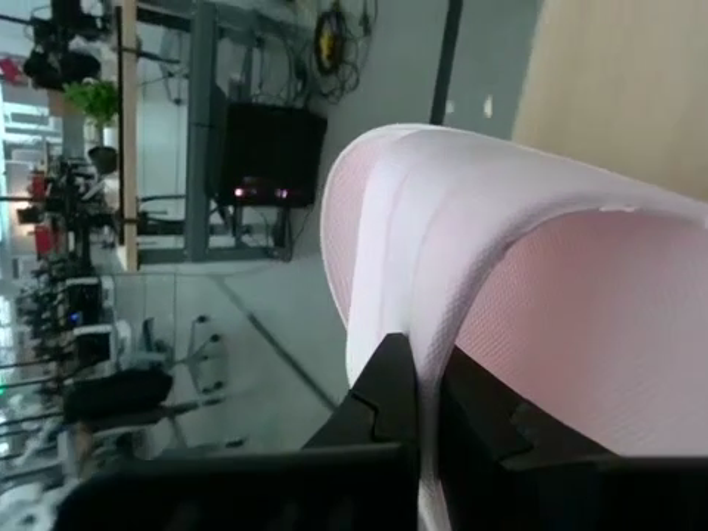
1. From the camera's point of view, which is nearer: the spot at pixel <126, 90> or the spot at pixel <245, 419>?
The spot at pixel <126, 90>
2. does the camera sit more than 1m from the spot at pixel <261, 101>
Yes
3. does the spot at pixel <73, 227> exceed 5m in distance from the camera
No
4. Is the spot at pixel <404, 55> or the spot at pixel <427, 201> the nearer one?
The spot at pixel <427, 201>
5. What is the distance between the camera and the spot at pixel <313, 248>? Round it.
2.5m
6. need distance the spot at pixel <313, 248> to the spot at pixel <126, 90>
Round it.
1.1m
